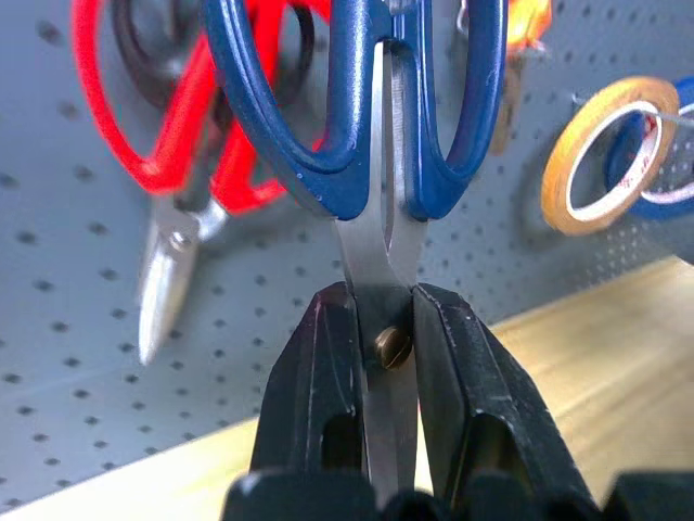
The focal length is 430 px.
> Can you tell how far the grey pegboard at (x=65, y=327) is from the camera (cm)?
Its depth is about 20.2 cm.
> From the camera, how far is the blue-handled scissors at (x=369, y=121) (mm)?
About 90 mm.
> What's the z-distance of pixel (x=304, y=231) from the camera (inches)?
Somewhere near 9.3 in.
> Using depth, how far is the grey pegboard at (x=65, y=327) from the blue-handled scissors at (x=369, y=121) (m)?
Close to 0.188 m.
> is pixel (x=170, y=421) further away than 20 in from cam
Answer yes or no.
no
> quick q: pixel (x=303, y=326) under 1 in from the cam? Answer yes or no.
no
